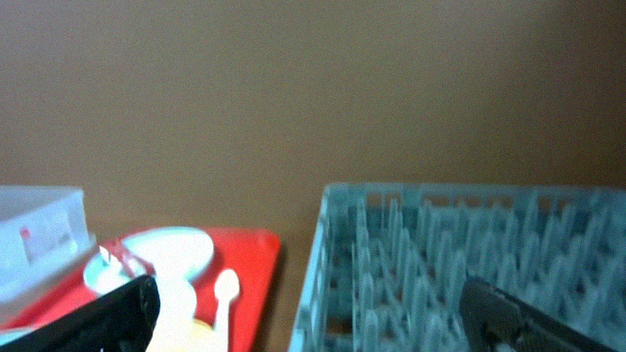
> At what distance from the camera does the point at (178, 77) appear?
23.7 inches
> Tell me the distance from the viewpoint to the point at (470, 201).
21.9 inches
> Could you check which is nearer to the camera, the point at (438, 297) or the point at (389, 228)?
the point at (438, 297)
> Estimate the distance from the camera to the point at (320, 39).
21.8 inches
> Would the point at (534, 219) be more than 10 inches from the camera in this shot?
yes
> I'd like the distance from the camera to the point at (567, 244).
19.3 inches
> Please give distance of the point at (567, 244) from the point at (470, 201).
5.9 inches
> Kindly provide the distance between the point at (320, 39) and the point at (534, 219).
18.8 inches
